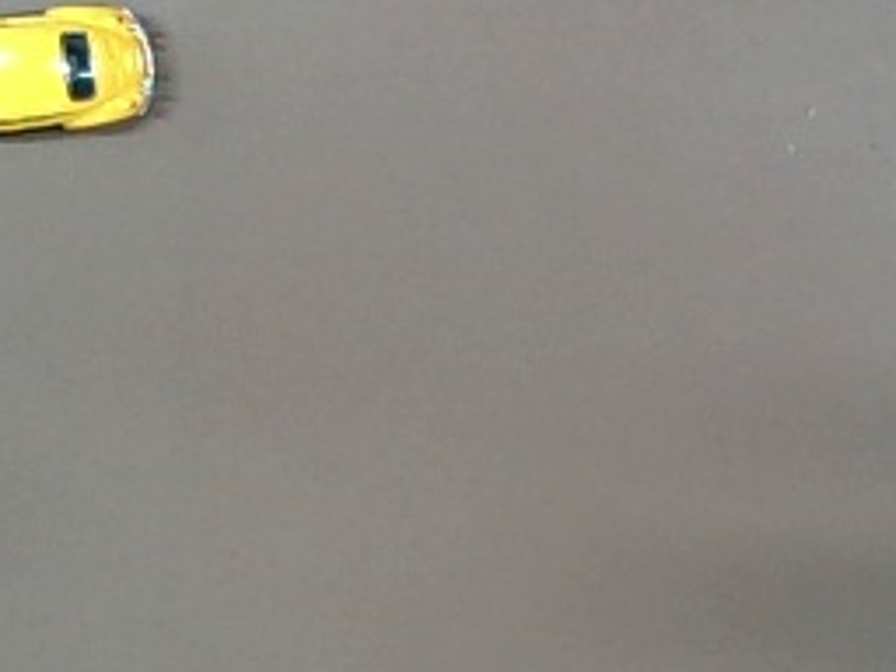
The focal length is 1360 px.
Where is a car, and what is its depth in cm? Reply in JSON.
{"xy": [64, 68], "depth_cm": 49.4}
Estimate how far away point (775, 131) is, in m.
0.543
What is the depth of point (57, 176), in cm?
53.8
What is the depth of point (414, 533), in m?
0.560
